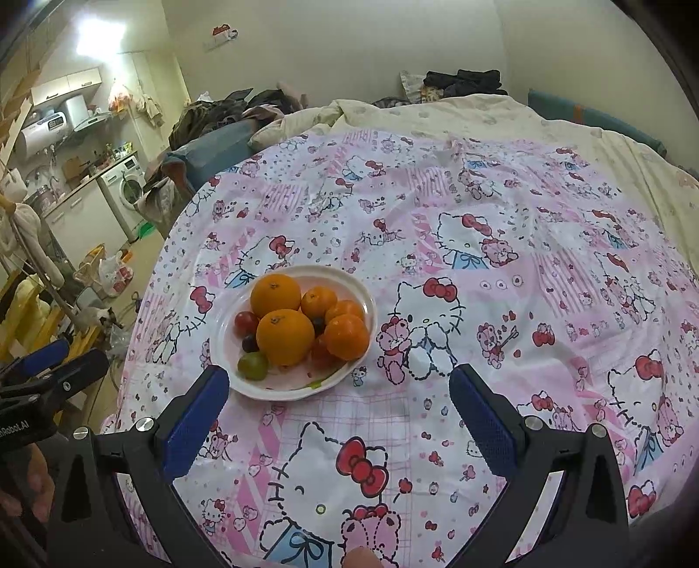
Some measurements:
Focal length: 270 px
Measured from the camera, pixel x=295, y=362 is 0.269 m away.
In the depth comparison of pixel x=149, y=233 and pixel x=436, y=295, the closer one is pixel x=436, y=295.
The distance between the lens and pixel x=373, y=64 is 1.127 m.
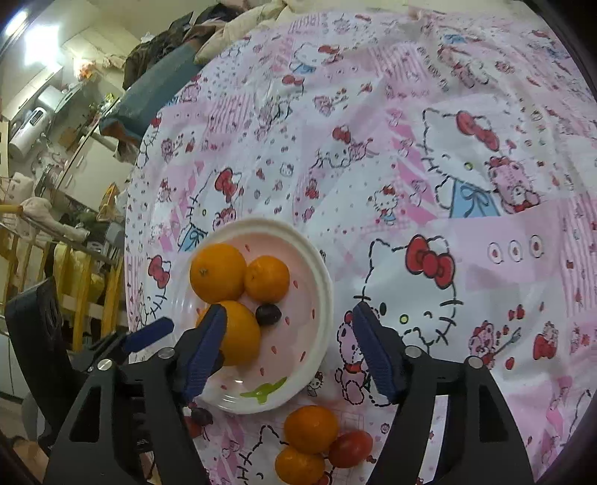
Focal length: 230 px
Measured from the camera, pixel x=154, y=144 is 0.372 m away.
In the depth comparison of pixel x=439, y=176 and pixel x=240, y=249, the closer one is pixel x=439, y=176.
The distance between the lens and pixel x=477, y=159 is 0.149 m.
